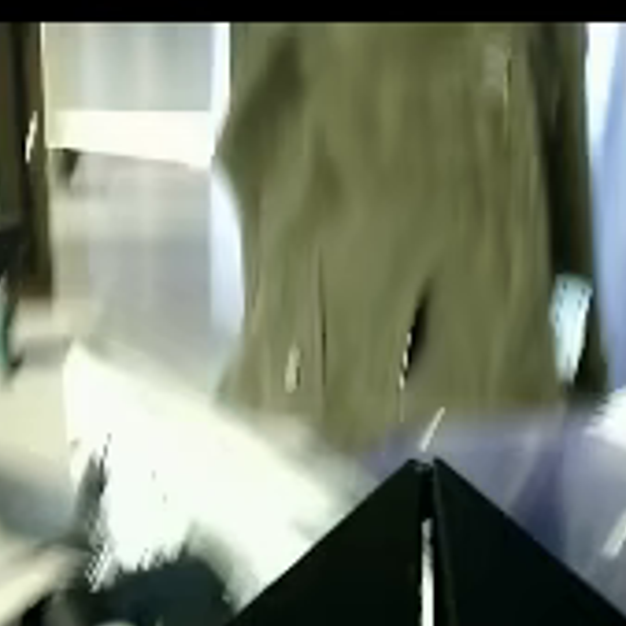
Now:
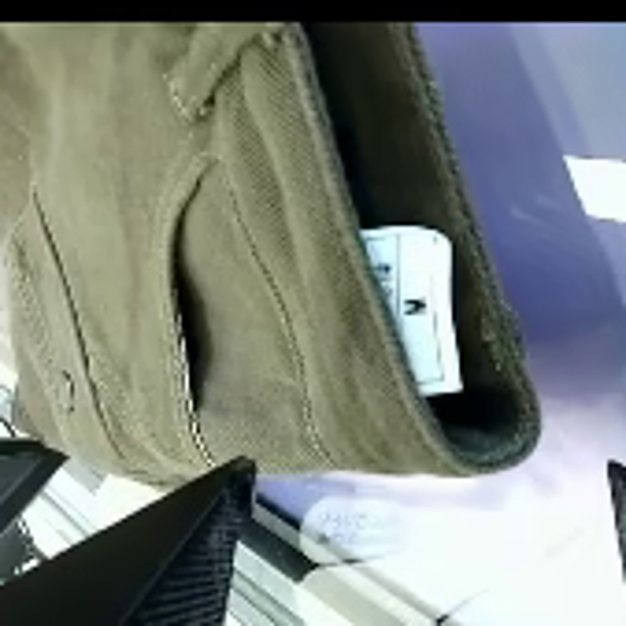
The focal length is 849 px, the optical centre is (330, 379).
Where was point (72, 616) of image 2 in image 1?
on the gripper
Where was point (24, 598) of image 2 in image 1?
on the gripper
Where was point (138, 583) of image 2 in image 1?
on the gripper
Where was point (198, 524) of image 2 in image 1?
on the gripper
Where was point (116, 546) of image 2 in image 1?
on the gripper
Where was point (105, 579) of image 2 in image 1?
on the gripper
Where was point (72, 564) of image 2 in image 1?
on the gripper
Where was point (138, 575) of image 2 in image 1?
on the gripper
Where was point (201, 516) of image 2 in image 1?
on the gripper
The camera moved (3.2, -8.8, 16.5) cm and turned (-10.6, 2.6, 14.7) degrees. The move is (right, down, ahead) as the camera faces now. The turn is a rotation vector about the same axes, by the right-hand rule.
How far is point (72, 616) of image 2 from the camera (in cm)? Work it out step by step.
In image 1: it moves with the camera, so can't triangulate
Depth by eye ≈ 10.5 cm
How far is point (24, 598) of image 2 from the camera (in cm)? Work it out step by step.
In image 1: it moves with the camera, so can't triangulate
Depth by eye ≈ 11.0 cm
